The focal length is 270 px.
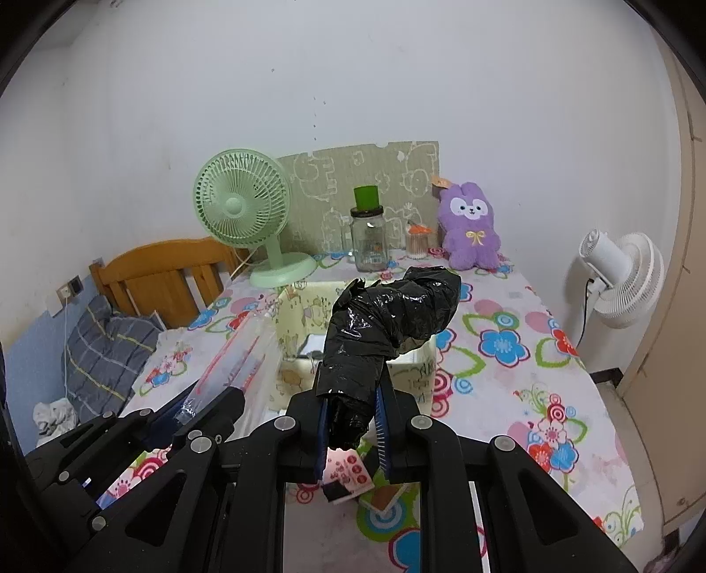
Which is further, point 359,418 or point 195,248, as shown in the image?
point 195,248

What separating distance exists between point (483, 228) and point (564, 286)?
17.42 inches

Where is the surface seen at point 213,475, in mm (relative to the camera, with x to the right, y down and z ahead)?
(-37, 47, 56)

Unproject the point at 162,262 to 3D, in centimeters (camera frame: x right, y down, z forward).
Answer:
(-66.3, -13.9, 78.3)

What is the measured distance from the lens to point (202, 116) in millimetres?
546

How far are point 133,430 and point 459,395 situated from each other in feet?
1.02

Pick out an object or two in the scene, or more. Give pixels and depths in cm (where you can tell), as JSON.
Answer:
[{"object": "white fan", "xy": [626, 278]}, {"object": "pink printed packet", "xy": [349, 471], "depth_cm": 20.3}, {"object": "rolled black plastic bag", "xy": [388, 317], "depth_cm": 11.3}]

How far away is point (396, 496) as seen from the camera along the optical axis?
0.19 meters

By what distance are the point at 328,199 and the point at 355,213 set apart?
0.16 m

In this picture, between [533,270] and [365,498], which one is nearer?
[365,498]

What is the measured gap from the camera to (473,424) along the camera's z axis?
0.822 ft

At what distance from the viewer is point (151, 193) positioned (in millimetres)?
676

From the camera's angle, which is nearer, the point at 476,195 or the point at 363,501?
the point at 363,501

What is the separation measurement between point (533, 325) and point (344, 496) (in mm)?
370

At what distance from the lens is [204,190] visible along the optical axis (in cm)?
45.4

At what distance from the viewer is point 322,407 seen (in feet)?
0.28

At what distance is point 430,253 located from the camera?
0.65 meters

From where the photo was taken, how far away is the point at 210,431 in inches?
4.00
